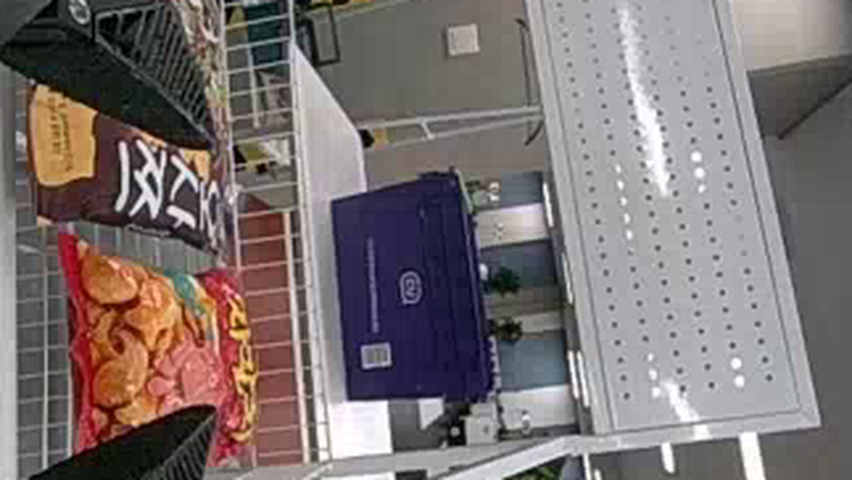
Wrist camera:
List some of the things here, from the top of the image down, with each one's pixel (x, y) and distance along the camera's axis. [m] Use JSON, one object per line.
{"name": "dark blue box", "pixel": [412, 309], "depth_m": 1.327}
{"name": "red snack bag", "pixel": [146, 344], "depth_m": 0.352}

